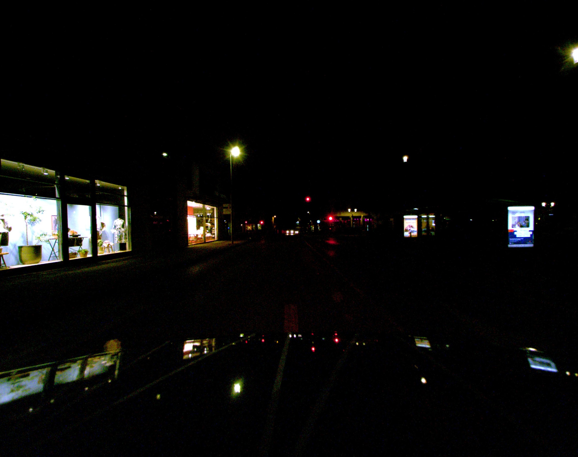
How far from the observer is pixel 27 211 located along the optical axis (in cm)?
663

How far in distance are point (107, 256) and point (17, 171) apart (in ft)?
13.8

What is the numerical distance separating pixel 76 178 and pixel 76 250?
9.94 ft

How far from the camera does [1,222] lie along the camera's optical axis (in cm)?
614

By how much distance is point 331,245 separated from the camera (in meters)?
16.7

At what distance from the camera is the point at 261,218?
2086 inches

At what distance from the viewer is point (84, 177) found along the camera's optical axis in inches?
319

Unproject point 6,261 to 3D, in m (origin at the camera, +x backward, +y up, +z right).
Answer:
(-6.48, -0.98, -9.07)

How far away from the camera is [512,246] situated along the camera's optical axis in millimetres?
9324

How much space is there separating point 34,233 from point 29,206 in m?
0.97

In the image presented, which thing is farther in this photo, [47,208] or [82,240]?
[82,240]

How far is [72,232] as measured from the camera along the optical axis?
27.5 feet

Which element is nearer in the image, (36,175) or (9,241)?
(9,241)

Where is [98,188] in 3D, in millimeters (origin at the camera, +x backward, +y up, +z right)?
(-10273, 2110, -9684)

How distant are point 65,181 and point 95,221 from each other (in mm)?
1927

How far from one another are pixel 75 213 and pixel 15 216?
1.81m

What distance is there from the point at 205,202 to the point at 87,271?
11.3m

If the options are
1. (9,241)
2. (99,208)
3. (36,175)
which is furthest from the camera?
(99,208)

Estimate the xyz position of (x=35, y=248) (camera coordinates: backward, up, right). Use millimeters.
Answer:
(-7211, -615, -9046)

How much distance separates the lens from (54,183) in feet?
28.6

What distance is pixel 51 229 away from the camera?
25.2 feet

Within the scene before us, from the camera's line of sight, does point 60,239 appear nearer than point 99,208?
Yes

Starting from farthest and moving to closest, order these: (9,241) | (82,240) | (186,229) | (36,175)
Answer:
(186,229), (82,240), (36,175), (9,241)
